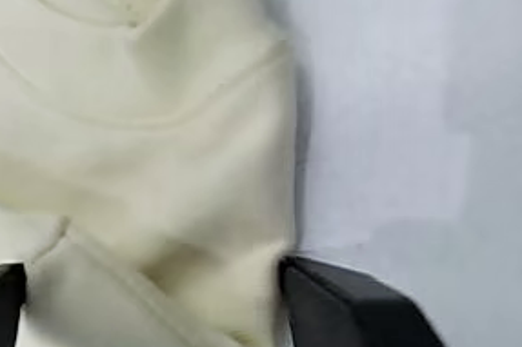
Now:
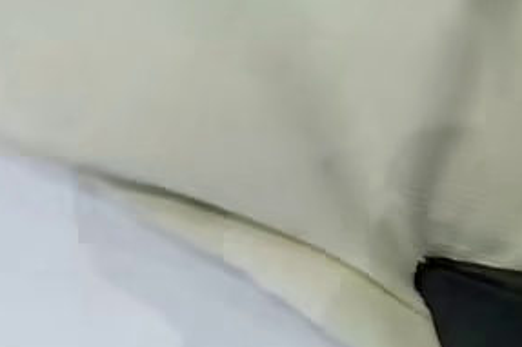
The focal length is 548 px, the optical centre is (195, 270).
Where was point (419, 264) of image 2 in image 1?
on the gripper
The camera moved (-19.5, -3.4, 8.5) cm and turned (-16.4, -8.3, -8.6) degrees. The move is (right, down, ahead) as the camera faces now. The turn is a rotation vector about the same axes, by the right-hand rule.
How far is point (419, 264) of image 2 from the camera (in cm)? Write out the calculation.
Match in image 1: it moves with the camera, so can't triangulate
Estimated depth ≈ 9.2 cm
